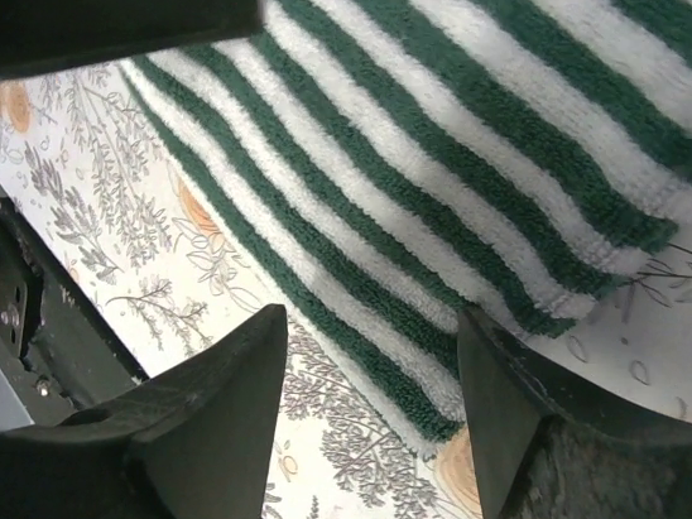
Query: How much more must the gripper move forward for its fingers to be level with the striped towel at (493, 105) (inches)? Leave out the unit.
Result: 1.2
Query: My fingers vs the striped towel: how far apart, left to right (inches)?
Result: 1.2 to the right
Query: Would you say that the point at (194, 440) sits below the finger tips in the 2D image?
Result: yes
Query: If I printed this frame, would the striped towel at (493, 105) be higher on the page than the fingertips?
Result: yes
